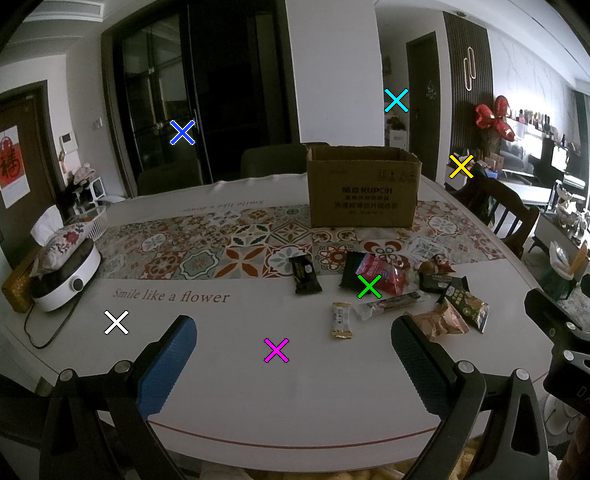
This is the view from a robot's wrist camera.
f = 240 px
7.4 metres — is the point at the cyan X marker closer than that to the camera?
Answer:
yep
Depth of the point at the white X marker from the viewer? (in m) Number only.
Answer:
0.313
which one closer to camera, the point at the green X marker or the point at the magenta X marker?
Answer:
point at the magenta X marker
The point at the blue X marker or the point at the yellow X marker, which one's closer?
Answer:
point at the blue X marker
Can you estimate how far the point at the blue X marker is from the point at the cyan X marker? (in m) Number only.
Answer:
3.453
